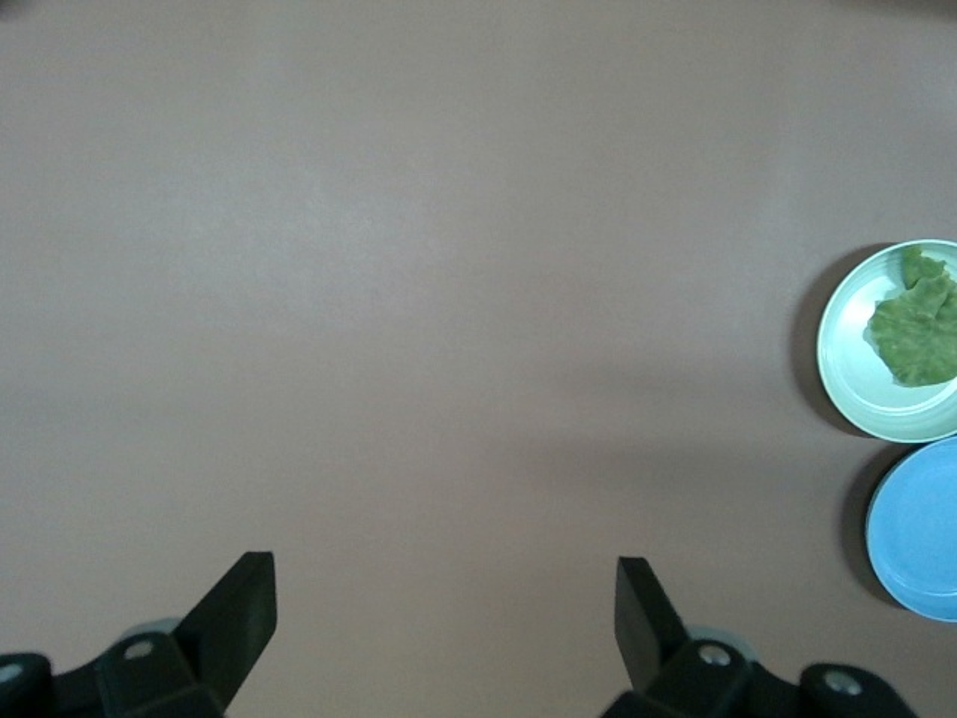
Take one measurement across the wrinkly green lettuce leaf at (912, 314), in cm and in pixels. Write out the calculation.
Real size ≈ 13.9 cm
Edges: (912, 246), (912, 386)
Size in the image = 386 − 246 = 140 px
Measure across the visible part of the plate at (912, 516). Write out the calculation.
Real size ≈ 16.3 cm
Edges: (911, 453), (911, 609)
Size in the image = 609 − 453 = 156 px
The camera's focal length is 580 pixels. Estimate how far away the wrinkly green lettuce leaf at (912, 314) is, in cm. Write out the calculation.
Distance from the camera = focal length × real size ÷ size in the image = 580 × 13.9 ÷ 140 = 57.6 cm
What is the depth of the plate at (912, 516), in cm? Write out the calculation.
Distance from the camera = focal length × real size ÷ size in the image = 580 × 16.3 ÷ 156 = 60.6 cm
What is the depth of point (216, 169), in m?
0.573
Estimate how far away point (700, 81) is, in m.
0.562
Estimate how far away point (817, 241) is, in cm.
57.6
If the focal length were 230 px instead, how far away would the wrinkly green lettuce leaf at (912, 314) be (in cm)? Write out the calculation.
Distance from the camera = focal length × real size ÷ size in the image = 230 × 13.9 ÷ 140 = 22.8 cm
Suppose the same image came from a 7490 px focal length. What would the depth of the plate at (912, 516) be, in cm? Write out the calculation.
Distance from the camera = focal length × real size ÷ size in the image = 7490 × 16.3 ÷ 156 = 782.6 cm
